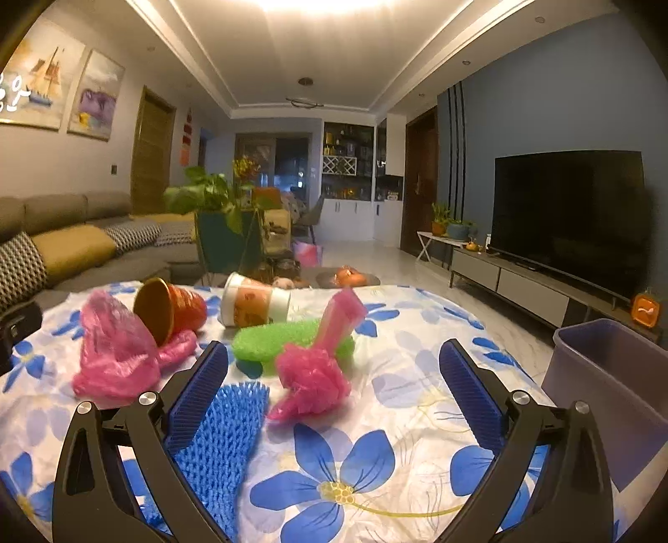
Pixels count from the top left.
Find the distance between the flowered cloth at (375, 480) and the camera.
1: 7.2 cm
2: 12.6 cm
2

From this vantage point, how far off is the small crumpled pink bag at (313, 376)?
1: 17.8 cm
2: 8.2 cm
1

I'd like to know the distance between the surface at (276, 140) and the small crumpled pink bag at (313, 376).
1: 530.9 cm
2: 170.9 cm
3: 363.9 cm
4: 249.4 cm
1

Camera-wise, the white printed cup at (255, 307) or the orange cup at (170, 311), which is closer?
1: the orange cup
2: the white printed cup
1

How far is the orange cup at (170, 311) away from the flowered cloth at (375, 480)?
1: 12.6 cm
2: 46.8 cm
3: 90.4 cm
4: 24.3 cm
4

